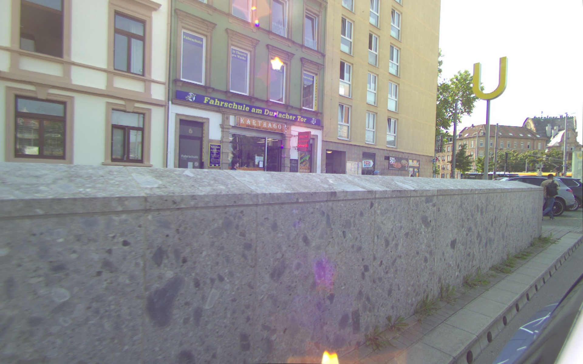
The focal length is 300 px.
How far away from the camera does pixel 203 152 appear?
534 inches

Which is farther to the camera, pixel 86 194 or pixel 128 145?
pixel 128 145

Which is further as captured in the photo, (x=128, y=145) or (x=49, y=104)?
(x=128, y=145)

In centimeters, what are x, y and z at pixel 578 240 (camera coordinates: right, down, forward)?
(661, 135, 686)

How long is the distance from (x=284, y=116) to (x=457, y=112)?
29.9 m

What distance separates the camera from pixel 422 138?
26.4m

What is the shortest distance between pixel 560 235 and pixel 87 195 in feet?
31.4

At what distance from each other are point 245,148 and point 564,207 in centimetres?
1723

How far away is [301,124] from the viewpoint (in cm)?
1714

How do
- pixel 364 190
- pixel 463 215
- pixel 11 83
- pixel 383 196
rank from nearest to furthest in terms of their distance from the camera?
pixel 364 190
pixel 383 196
pixel 463 215
pixel 11 83

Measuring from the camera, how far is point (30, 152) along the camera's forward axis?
973 cm

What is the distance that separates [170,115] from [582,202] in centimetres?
1985

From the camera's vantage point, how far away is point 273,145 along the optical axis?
16.3 m

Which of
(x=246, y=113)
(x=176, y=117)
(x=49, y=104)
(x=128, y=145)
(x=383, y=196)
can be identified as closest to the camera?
(x=383, y=196)

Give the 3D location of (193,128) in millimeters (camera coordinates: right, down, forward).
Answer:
(-4136, -2138, 13315)

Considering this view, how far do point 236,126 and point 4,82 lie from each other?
8259 millimetres

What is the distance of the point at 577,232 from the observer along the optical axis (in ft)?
25.5

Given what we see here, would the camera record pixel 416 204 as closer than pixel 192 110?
Yes

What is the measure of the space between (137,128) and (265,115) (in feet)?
19.7

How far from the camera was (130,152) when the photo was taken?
11.8 meters

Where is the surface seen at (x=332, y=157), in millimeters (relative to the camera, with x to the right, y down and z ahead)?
(3169, -1396, 21272)

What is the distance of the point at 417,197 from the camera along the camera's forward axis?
9.83 feet

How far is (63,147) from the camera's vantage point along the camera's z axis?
33.8 feet
